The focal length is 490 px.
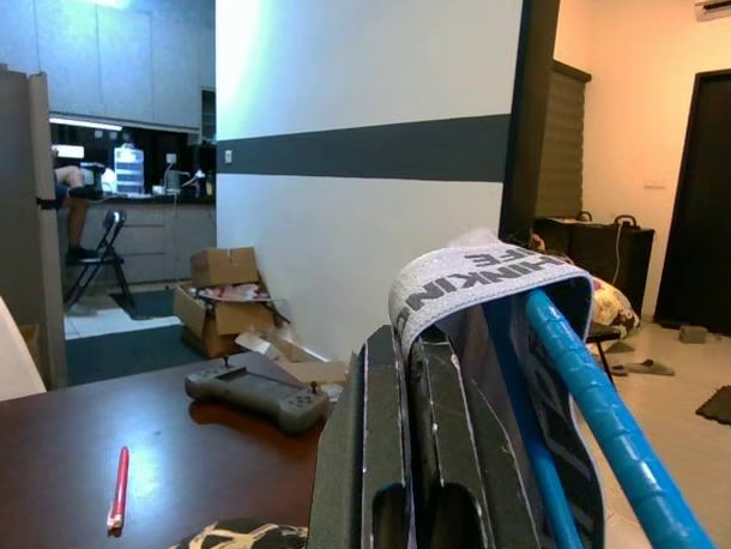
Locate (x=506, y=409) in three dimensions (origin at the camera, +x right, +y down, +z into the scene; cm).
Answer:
(3.6, 3.4, 12.2)

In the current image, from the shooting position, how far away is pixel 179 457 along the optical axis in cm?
55.6

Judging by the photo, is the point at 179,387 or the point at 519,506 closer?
the point at 519,506

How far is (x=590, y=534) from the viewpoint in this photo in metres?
0.105

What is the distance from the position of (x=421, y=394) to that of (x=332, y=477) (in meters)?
0.020

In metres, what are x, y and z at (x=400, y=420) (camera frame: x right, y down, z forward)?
(0.005, 0.022, 0.072)

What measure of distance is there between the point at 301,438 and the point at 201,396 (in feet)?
0.562

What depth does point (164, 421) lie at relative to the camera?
2.084 ft

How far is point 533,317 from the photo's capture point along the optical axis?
9.8cm

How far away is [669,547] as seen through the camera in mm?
63

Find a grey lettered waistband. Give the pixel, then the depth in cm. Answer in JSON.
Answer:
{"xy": [470, 278], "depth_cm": 10.4}

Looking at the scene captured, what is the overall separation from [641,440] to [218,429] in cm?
61.9

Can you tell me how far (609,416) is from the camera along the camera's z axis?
0.074 m

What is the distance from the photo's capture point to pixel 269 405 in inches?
24.85

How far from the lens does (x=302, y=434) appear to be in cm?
61.6

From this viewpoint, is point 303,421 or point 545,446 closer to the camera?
point 545,446

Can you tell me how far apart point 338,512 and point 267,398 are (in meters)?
0.607

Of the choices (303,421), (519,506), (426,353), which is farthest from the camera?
(303,421)
